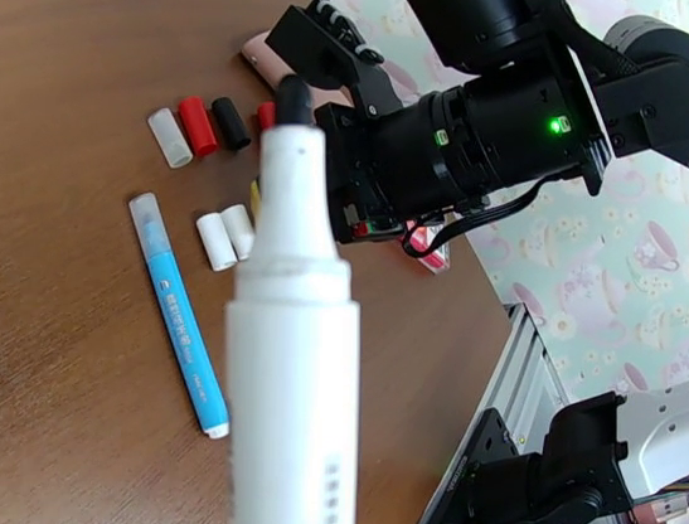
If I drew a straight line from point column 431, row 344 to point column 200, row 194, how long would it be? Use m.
The distance is about 0.234 m.
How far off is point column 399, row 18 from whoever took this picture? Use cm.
It's roughly 60.9 cm from the lens.
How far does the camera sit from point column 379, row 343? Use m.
Around 0.391 m.
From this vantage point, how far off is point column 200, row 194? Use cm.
Maybe 31.8 cm.
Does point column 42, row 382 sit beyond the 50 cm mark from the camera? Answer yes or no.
No
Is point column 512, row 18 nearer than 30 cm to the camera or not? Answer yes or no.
Yes
